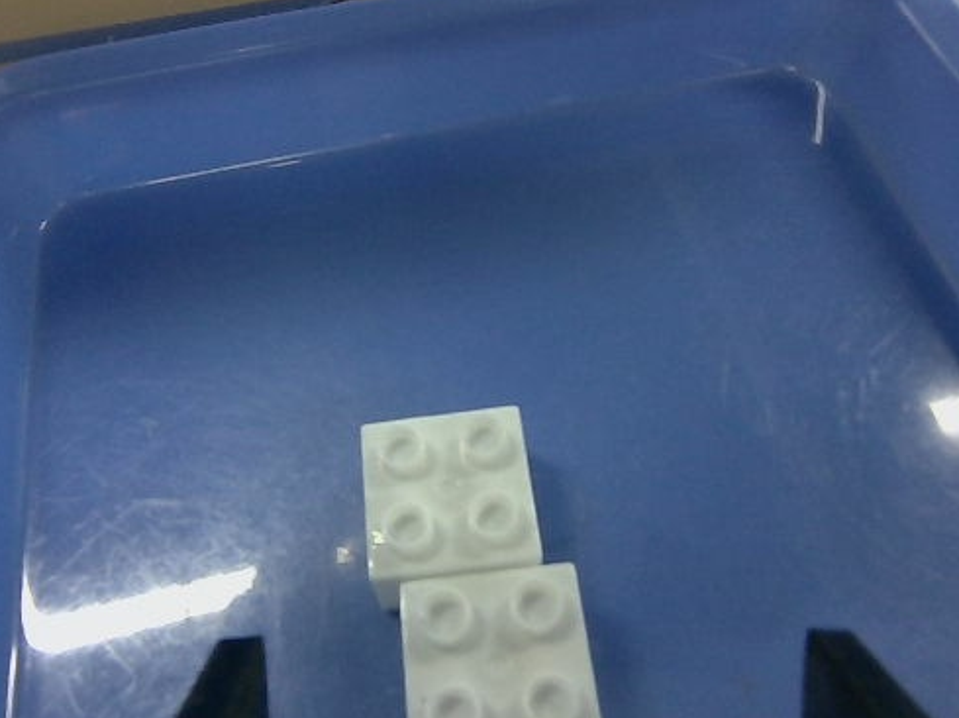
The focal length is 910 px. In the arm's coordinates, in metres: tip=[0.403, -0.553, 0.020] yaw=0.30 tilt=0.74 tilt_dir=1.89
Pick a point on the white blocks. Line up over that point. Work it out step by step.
White blocks: pixel (477, 595)
Spot straight below the gripper: (529, 658)
Error right in the image ≈ -0.009 m
Error up in the image ≈ 0.009 m
Image right, in the arm's axes = (cos(yaw), sin(yaw)) = (cos(0.30), sin(0.30)) = (0.955, 0.296)
Image up, in the arm's axes = (-sin(yaw), cos(yaw)) = (-0.296, 0.955)
Move = error right × image right + error up × image up = -0.009 × (0.955, 0.296) + 0.009 × (-0.296, 0.955) = (-0.011, 0.006) m
Target = tip + move = (0.403, -0.553) + (-0.011, 0.006) = (0.392, -0.547) m
Length of the move = √((-0.011)² + 0.006²) = 0.013 m
Lined up to begin with (within 0.02 m)? 0.013 < 0.02, so yes
